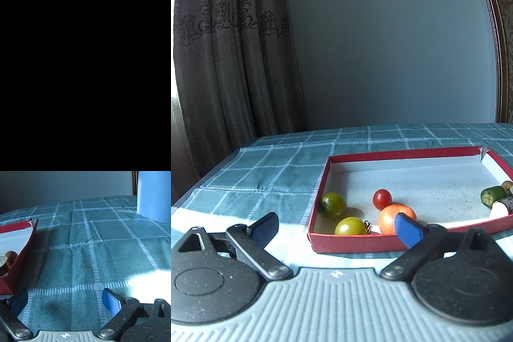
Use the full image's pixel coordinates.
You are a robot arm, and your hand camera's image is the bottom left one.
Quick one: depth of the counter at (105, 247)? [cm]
~24.2 cm

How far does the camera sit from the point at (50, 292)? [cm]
~17.4 cm

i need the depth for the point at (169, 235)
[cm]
~27.1 cm

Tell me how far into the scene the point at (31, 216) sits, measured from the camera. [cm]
~41.9 cm

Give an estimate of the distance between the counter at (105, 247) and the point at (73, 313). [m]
~0.132 m

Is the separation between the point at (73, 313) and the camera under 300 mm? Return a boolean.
true

